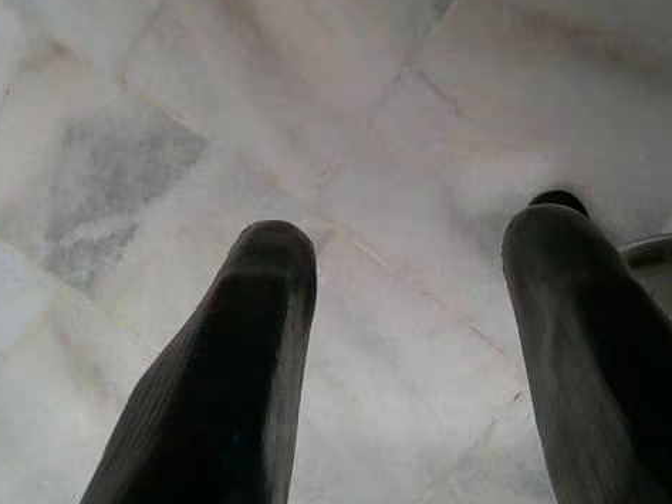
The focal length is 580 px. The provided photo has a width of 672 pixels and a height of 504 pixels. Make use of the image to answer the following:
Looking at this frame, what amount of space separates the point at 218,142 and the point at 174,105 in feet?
0.227

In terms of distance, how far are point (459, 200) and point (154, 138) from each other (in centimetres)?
36.6

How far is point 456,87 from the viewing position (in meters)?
0.606

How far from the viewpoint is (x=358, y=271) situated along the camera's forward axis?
0.657 meters

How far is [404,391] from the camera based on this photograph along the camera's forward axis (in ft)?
2.184

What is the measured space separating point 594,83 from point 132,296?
0.590 meters

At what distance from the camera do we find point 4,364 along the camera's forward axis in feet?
2.539

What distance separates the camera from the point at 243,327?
0.069 m

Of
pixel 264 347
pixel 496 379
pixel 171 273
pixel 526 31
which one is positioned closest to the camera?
pixel 264 347

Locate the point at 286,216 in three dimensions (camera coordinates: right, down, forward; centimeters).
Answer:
(-5.8, -4.1, 66.4)

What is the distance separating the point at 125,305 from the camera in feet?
2.379

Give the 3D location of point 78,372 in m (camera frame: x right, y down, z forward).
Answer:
(-0.327, 0.153, 0.753)

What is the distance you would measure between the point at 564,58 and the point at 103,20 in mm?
533

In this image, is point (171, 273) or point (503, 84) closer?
point (503, 84)

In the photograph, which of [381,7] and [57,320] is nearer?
[381,7]

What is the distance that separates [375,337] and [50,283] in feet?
1.372

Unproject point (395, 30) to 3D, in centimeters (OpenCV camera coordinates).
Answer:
(6.5, -24.3, 61.0)

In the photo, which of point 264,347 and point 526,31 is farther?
point 526,31

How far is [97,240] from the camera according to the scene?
0.720 meters

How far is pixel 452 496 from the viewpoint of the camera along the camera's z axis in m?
0.671

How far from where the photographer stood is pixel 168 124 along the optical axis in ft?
2.224

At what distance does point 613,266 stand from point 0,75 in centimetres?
81.1

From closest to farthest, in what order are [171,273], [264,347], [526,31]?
[264,347]
[526,31]
[171,273]
